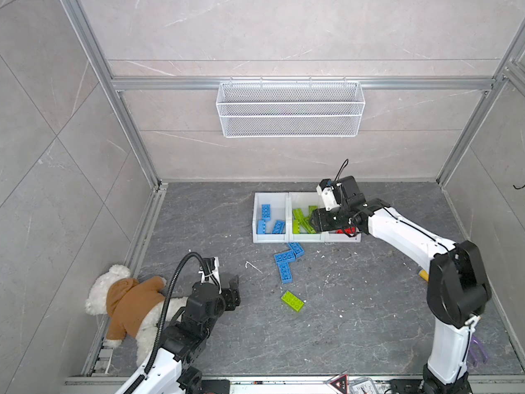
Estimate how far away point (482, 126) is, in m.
1.042
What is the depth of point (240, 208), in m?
1.149
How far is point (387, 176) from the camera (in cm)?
126.6
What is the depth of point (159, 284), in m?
0.911
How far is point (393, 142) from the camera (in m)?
1.121
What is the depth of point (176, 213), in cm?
113.4
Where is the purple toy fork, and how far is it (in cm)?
(483, 357), 80.9 cm
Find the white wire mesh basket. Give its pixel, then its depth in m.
(336, 113), 0.900 m
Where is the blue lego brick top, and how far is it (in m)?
(298, 249), 1.005 m
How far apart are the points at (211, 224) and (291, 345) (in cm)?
50.6
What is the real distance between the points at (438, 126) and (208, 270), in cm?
93.0
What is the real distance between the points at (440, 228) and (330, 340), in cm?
59.1
